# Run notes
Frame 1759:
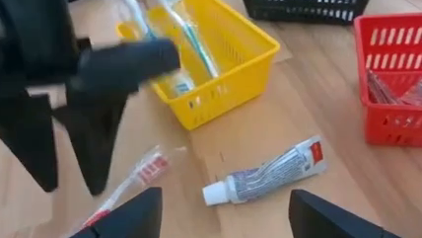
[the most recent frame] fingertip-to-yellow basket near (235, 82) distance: 19.0cm
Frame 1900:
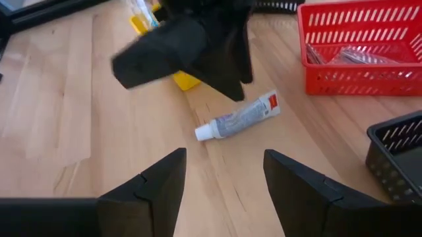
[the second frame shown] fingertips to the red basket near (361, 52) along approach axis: 18.7cm
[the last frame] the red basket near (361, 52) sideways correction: 18.3cm right
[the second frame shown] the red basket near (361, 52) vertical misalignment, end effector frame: 4.1cm up
